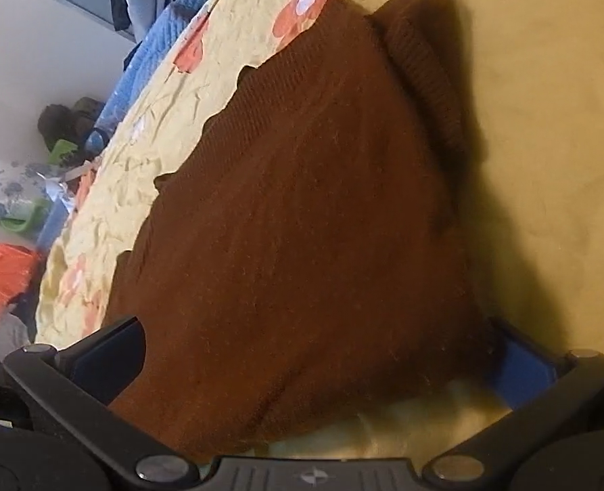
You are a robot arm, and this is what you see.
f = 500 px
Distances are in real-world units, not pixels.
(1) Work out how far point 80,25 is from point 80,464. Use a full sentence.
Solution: In the real scene, point 80,25 and point 80,464 are separated by 2.903 meters, point to point.
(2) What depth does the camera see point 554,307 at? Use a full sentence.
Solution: The camera sees point 554,307 at a depth of 0.130 meters.
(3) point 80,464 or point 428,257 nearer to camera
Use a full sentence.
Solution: Looking at point 80,464 and point 428,257, the camera sits closer to point 80,464.
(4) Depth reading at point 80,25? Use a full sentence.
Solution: From the viewpoint of this photo, point 80,25 is 2.401 meters away.
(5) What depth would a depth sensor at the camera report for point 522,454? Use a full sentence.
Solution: The range from the camera to point 522,454 is 0.063 meters.
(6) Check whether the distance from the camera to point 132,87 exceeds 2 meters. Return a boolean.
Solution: false
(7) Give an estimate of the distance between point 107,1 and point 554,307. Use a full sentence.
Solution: Taking depth into account, point 107,1 and point 554,307 are 2.760 meters apart.
